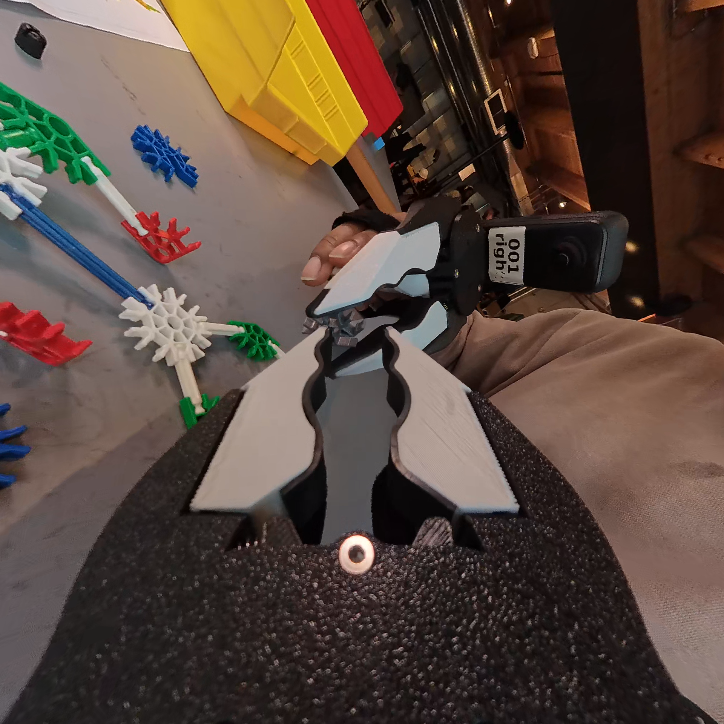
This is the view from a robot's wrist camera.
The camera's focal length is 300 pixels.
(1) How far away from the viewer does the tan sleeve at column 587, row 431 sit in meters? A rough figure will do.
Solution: approx. 0.25 m
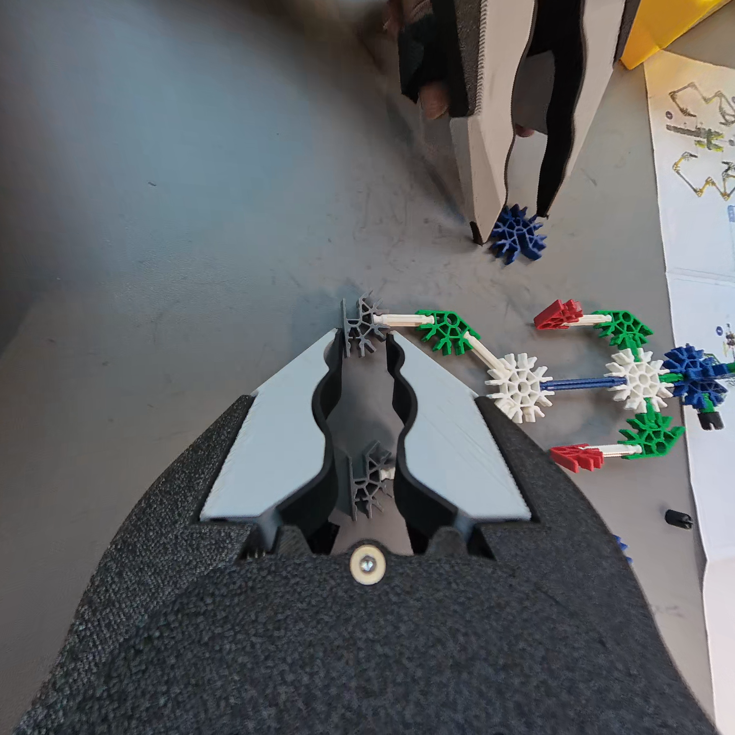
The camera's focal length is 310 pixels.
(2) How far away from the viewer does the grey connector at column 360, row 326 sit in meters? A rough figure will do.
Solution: approx. 0.15 m
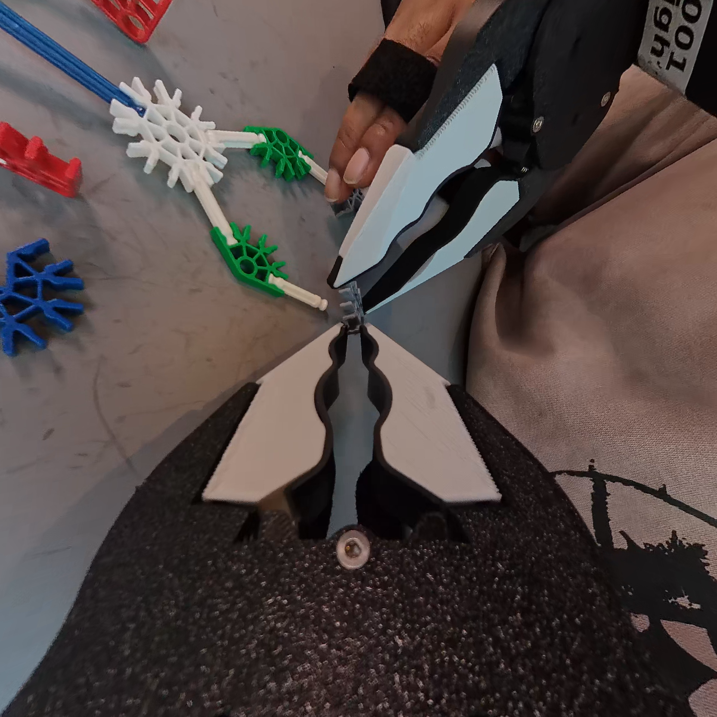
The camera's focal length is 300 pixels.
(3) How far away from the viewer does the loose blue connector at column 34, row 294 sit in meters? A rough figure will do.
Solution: approx. 0.09 m
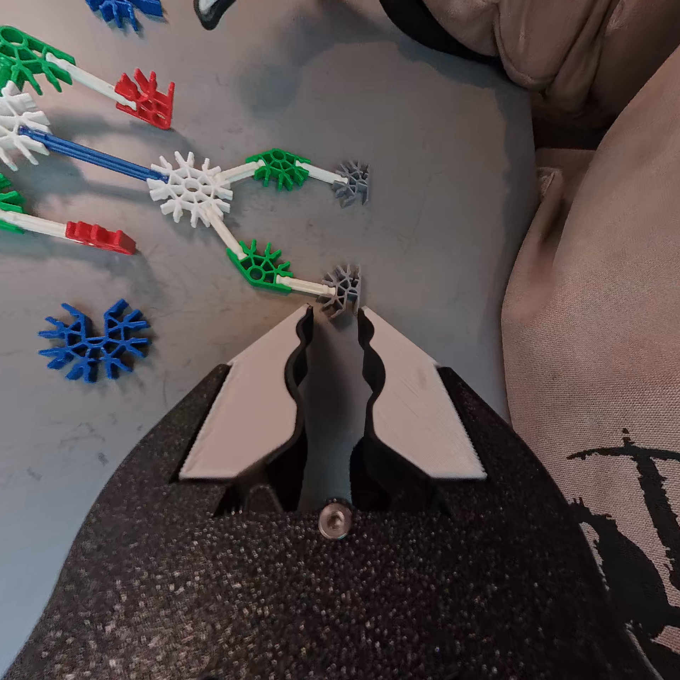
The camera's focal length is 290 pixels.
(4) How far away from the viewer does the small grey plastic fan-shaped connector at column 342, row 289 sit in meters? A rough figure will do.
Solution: approx. 0.16 m
